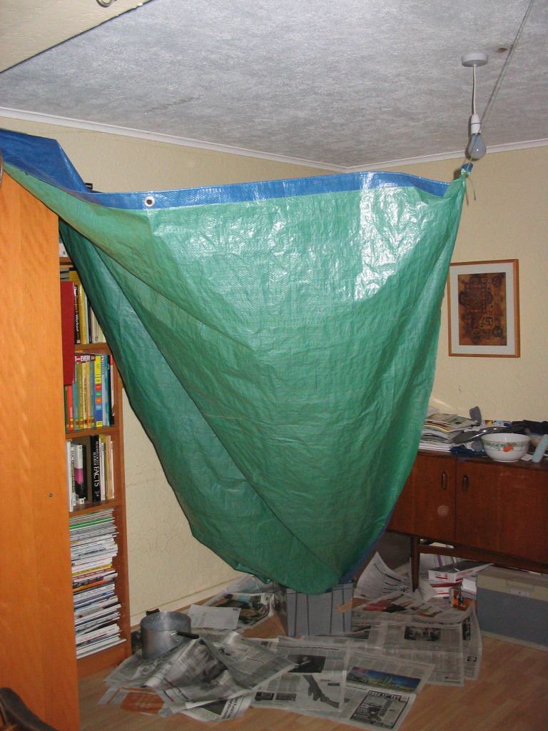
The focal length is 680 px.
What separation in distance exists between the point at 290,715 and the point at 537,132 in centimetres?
265

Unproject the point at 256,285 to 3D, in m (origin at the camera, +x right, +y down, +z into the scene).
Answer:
(-0.05, -0.22, 1.84)

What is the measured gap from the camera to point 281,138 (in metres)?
3.15

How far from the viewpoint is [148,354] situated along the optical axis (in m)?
2.39

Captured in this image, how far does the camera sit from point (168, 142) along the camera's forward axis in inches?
121

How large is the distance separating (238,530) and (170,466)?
0.36 m

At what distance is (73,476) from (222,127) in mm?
1587

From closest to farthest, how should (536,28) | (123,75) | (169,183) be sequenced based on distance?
(536,28) → (123,75) → (169,183)

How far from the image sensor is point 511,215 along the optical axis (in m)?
3.44

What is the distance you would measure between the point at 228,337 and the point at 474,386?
2.14 meters

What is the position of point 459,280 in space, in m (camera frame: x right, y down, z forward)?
(1.00, -0.46, 3.64)

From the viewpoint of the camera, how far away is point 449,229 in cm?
189

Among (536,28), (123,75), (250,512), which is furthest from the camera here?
(250,512)

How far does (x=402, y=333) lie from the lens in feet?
6.68

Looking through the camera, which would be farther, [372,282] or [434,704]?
[434,704]

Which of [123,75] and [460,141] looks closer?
[123,75]

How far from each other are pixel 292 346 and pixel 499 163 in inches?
82.8

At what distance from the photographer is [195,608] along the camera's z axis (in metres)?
3.16

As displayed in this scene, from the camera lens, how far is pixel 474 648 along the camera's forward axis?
2.80 m

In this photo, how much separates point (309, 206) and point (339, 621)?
1.89m

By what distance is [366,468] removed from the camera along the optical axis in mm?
2264

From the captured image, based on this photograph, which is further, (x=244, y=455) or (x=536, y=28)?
(x=244, y=455)

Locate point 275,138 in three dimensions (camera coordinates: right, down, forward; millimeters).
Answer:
(8, -1054, 3133)
